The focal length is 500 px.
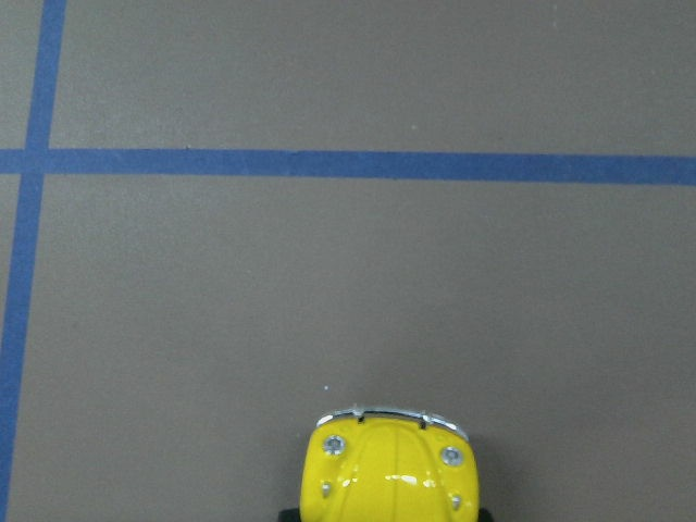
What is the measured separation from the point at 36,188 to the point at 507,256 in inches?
6.99

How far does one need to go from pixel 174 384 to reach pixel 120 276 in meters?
0.045

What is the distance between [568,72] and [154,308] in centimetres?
17.0

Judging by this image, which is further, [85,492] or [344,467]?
[85,492]

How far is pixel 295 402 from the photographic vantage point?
0.575ft

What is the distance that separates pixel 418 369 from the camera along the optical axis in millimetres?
172

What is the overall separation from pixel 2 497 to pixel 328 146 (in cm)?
17.5

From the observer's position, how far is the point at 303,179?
0.601 feet

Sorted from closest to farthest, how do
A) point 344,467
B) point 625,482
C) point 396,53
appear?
point 344,467
point 625,482
point 396,53

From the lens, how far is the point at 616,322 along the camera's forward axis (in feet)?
0.549

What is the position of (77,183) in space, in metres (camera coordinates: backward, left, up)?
(-0.192, 0.103, 0.030)

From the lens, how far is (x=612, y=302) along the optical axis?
16.8 centimetres

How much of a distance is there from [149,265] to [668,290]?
0.180m

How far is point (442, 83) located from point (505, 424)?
121 mm

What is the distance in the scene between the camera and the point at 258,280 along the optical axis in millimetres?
181

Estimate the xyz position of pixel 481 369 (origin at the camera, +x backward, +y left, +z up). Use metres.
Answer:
(-0.170, -0.045, -0.036)

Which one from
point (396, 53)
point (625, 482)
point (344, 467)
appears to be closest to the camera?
point (344, 467)

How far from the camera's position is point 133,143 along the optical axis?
191 mm

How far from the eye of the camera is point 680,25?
0.574 feet

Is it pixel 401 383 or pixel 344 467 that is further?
pixel 401 383

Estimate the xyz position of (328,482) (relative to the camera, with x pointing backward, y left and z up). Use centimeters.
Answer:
(-13.1, 0.5, -5.7)

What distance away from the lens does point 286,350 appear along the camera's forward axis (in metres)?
0.178
